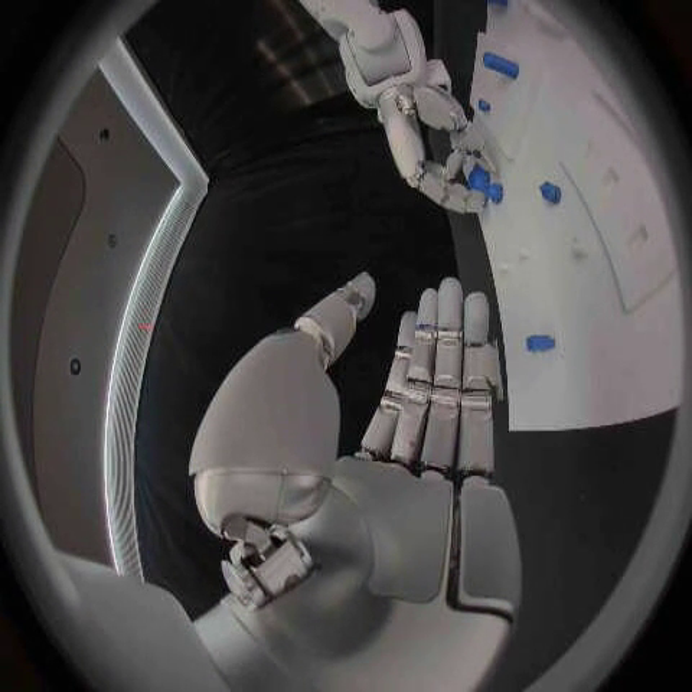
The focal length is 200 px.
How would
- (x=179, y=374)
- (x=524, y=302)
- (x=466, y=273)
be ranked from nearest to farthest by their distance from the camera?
(x=524, y=302)
(x=466, y=273)
(x=179, y=374)

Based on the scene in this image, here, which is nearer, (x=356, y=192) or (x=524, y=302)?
(x=524, y=302)

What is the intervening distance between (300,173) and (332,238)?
0.546 meters

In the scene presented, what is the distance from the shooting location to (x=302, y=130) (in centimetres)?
101.0

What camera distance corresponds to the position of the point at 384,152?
2.766 ft

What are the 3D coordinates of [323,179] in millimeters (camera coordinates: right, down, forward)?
(-141, -705, 898)

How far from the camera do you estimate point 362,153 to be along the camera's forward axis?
880mm

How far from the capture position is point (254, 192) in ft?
3.463

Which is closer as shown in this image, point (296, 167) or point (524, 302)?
point (524, 302)

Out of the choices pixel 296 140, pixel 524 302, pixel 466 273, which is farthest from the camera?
pixel 296 140

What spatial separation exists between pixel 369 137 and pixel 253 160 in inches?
36.96

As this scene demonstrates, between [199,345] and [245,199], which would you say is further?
[245,199]

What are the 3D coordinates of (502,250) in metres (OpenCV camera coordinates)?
(0.204, -0.102, 0.204)

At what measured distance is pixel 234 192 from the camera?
45.09 inches

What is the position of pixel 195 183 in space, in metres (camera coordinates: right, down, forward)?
(-1.307, -1.088, 1.123)

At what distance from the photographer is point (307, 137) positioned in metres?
1.034

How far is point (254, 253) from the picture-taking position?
2.887ft

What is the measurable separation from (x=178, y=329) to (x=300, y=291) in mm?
862

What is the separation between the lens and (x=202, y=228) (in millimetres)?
1141

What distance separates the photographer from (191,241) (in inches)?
45.09

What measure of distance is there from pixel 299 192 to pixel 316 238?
0.347 m

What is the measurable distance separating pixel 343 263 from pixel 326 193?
1.278 feet

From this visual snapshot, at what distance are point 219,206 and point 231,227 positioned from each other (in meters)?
0.368
